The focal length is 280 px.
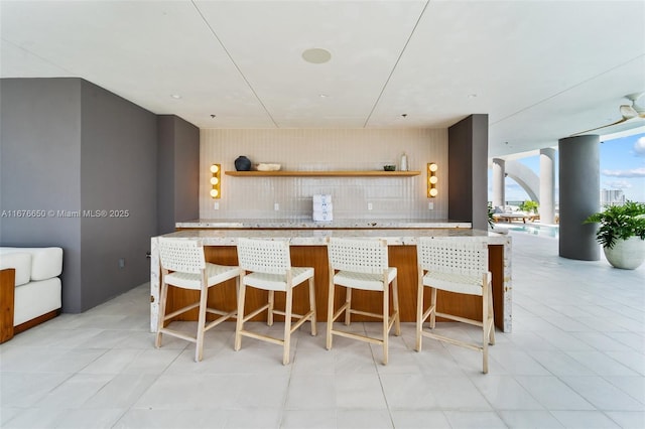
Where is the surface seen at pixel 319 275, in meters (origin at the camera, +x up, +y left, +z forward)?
(-0.59, 0.02, 2.69)

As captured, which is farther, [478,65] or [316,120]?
[316,120]

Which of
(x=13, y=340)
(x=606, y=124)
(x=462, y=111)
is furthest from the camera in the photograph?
(x=606, y=124)

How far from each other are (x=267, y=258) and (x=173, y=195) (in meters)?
2.76

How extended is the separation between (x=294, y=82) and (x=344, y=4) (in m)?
1.22

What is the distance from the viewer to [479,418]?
1.51 meters

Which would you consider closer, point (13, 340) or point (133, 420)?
point (133, 420)

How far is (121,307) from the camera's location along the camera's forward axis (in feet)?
10.1

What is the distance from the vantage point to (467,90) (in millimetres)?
3150

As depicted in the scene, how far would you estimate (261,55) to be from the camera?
2.41 meters

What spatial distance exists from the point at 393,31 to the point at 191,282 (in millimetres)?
2425

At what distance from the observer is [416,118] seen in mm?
4211

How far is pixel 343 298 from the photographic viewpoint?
2729 millimetres

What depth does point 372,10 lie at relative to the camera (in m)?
1.86

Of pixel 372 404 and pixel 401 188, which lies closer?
pixel 372 404

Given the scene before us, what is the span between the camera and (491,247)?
2639mm

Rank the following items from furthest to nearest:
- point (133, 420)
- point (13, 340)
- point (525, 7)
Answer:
1. point (13, 340)
2. point (525, 7)
3. point (133, 420)

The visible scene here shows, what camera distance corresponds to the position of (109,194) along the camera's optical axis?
330 centimetres

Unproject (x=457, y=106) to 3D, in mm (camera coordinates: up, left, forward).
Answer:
(1433, -1779, 3682)

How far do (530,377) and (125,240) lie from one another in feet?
14.2

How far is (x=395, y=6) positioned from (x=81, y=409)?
3.07 m

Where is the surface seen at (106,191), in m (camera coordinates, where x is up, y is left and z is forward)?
(0.27, 2.53, 3.26)

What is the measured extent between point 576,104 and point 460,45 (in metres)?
2.60
